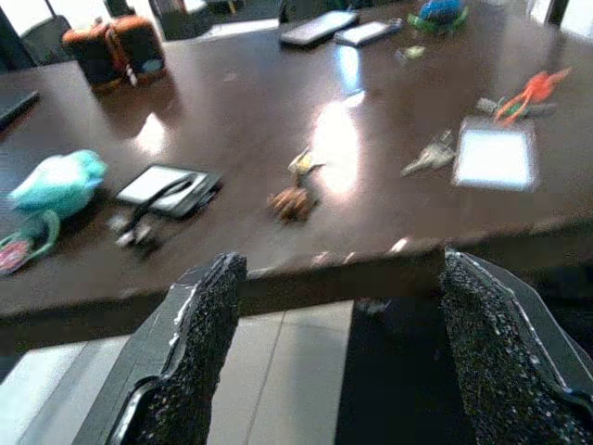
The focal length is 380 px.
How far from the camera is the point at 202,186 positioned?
13.27 inches

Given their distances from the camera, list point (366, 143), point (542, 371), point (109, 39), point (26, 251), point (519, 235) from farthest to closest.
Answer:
1. point (109, 39)
2. point (366, 143)
3. point (26, 251)
4. point (519, 235)
5. point (542, 371)

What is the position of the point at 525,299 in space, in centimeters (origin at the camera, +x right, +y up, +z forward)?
(4.8, -1.7, 8.0)

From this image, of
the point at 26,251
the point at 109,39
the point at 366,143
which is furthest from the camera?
the point at 109,39

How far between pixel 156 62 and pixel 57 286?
495 mm

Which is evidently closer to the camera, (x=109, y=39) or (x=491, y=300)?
(x=491, y=300)

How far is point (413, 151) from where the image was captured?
0.345m

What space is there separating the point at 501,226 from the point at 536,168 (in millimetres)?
79

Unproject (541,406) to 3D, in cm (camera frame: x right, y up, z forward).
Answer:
(4.1, -3.2, 6.4)

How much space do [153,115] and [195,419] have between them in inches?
20.54

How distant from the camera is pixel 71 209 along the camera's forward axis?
1.067 ft

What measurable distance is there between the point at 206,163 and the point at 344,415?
80.6 cm

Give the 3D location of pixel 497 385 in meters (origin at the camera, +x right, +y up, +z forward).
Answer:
(0.040, -0.034, 0.076)

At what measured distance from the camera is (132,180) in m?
0.368

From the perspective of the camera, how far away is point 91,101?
61.9cm

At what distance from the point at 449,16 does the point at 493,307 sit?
0.663 meters

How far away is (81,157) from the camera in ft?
1.165

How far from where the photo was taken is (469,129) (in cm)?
35.7

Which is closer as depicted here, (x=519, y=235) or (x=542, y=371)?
(x=542, y=371)

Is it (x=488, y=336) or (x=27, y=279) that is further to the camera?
(x=27, y=279)

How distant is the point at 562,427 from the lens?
61 millimetres

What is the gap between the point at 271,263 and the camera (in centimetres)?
26.3

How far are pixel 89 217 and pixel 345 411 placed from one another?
2.761 ft
